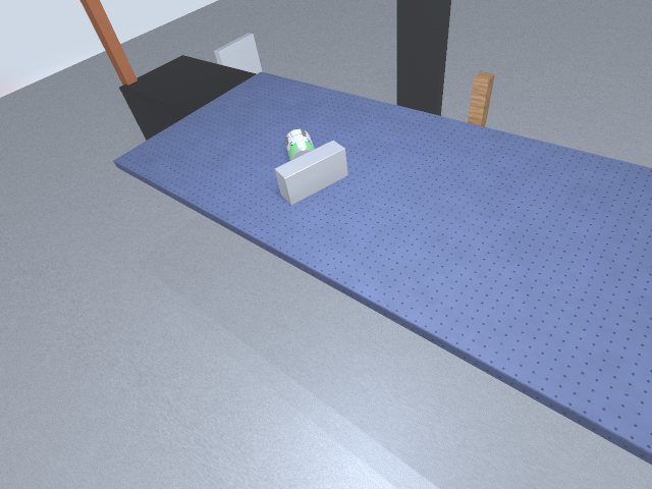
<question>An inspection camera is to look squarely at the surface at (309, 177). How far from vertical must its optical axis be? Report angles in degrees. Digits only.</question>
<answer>90</answer>
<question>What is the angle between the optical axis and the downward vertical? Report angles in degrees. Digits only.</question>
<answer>44</answer>
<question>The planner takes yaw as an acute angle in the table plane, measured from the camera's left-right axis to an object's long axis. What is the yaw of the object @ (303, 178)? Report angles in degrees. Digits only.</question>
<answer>34</answer>
